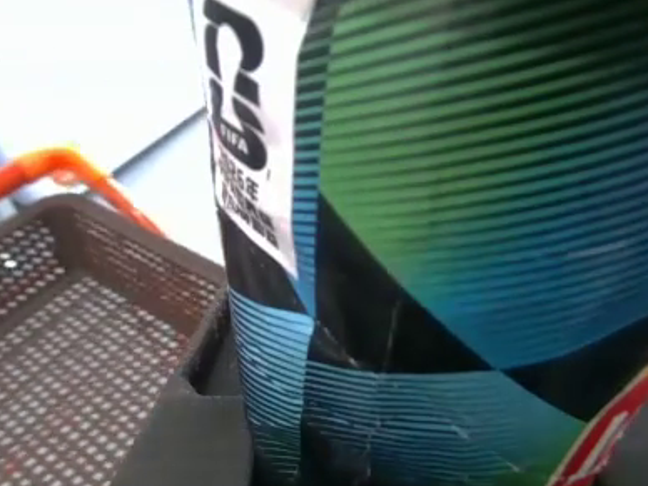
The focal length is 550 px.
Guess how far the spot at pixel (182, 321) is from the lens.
0.514 m
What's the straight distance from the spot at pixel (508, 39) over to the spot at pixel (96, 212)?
0.578 m
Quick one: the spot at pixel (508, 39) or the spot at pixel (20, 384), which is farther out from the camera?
the spot at pixel (20, 384)
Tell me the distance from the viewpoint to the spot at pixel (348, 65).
0.041 m
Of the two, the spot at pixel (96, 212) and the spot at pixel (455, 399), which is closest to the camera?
the spot at pixel (455, 399)
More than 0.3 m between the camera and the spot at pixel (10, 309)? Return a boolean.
true
